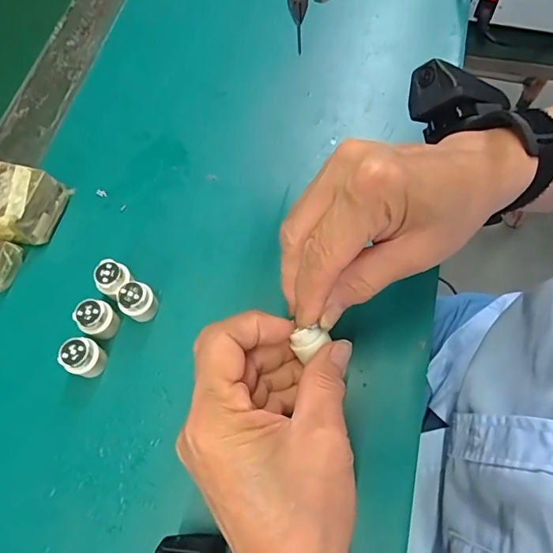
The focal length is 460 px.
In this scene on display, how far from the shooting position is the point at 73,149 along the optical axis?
0.355 meters

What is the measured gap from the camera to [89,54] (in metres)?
0.403

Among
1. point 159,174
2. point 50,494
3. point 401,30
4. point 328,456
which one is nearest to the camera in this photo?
point 328,456

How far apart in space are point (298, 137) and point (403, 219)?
6.94 inches

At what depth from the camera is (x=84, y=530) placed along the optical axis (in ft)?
0.830

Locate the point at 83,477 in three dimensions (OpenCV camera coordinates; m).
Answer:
(-0.112, 0.116, 0.265)

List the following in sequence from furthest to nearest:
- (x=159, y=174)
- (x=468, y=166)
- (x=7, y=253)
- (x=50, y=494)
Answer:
(x=159, y=174) → (x=7, y=253) → (x=50, y=494) → (x=468, y=166)

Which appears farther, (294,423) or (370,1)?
(370,1)

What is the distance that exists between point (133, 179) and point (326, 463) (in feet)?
0.829

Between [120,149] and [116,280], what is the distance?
0.127m

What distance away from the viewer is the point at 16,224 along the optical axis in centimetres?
30.4

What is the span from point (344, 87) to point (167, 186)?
163mm

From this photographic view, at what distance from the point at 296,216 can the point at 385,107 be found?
187 mm

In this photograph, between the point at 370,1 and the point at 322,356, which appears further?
the point at 370,1

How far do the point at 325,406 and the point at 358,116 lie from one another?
24.0 centimetres

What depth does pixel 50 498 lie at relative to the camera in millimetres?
262

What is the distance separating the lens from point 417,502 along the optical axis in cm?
38.0

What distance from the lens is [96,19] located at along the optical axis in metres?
0.420

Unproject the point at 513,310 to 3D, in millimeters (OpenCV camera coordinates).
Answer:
(176, 25, 341)

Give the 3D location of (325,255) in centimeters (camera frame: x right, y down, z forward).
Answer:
(2.2, -0.9, 20.6)

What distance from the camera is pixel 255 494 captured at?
0.181 meters

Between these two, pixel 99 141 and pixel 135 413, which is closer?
pixel 135 413

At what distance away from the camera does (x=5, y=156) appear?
361 mm
